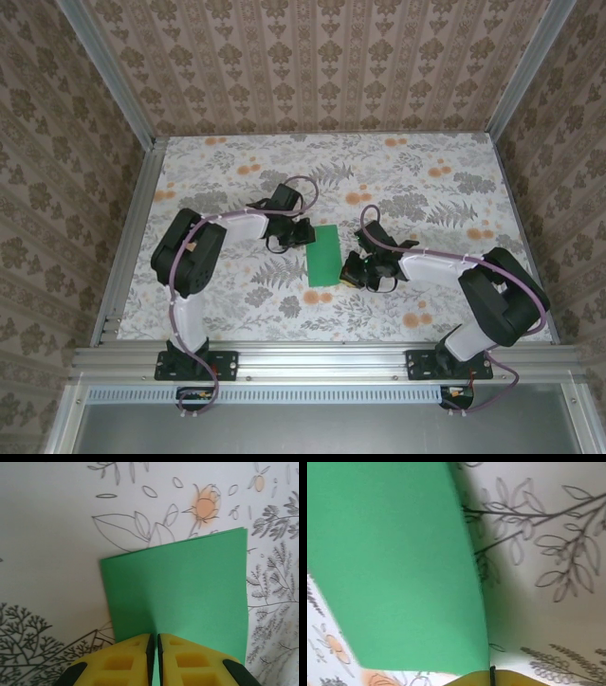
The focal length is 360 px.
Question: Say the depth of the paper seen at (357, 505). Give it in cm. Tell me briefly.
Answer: In this image, the depth of the paper seen at (357, 505) is roughly 11.3 centimetres.

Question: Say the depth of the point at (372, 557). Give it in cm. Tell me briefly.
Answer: In this image, the depth of the point at (372, 557) is roughly 12.2 centimetres.

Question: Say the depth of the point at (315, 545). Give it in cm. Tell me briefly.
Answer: In this image, the depth of the point at (315, 545) is roughly 14.2 centimetres.

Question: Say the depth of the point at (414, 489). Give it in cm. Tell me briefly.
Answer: In this image, the depth of the point at (414, 489) is roughly 9.5 centimetres.

